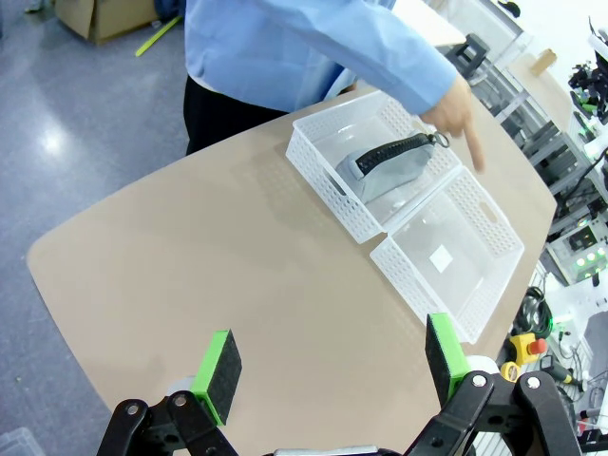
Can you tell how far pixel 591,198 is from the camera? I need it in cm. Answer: About 178.3 cm
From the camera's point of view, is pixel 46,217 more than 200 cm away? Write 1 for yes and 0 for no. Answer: 0
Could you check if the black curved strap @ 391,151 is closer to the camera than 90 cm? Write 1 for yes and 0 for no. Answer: 1
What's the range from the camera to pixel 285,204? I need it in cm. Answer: About 52.1 cm
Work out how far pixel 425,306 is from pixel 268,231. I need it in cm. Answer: About 26.2 cm
